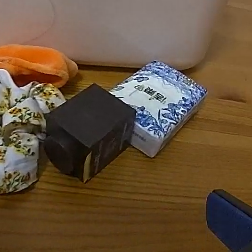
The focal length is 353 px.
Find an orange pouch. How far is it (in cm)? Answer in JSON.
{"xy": [26, 61], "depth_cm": 21.9}
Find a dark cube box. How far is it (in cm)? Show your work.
Pixel: (92, 131)
Edge pixels: (51, 162), (122, 101)
Apparent size = √((122 − 51)² + (162 − 101)²) = 94 px
Actual size ≈ 5.2 cm
Distance from the camera = focal length × actual size ÷ apparent size = 353 × 5.2 ÷ 94 = 19.5 cm
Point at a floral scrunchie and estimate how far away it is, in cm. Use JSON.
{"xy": [2, 141], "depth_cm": 18.7}
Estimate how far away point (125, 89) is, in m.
0.220
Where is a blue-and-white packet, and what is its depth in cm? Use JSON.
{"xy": [160, 105], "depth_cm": 21.2}
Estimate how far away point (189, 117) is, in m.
0.229
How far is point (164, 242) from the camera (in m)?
0.171
